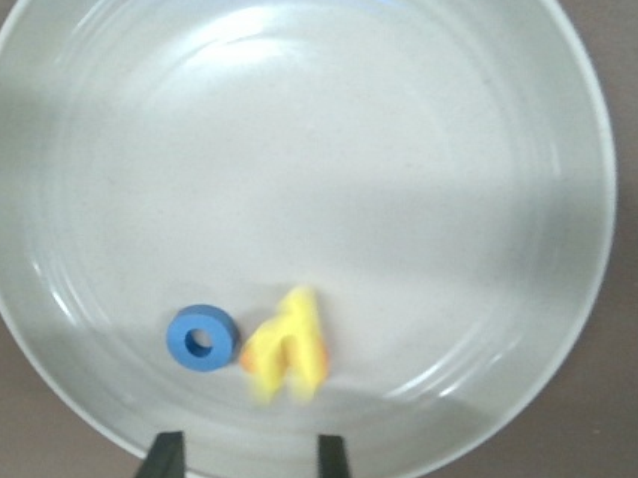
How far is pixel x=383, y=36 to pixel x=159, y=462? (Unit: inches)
5.4
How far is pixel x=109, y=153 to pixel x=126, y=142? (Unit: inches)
0.3
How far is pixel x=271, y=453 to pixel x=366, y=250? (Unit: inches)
3.4
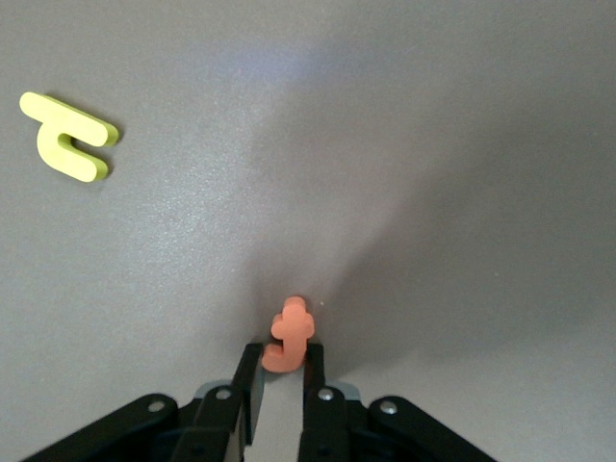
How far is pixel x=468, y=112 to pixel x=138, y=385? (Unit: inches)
6.9
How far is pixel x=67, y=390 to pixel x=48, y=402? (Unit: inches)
0.5
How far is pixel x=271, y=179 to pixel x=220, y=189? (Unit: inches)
0.8
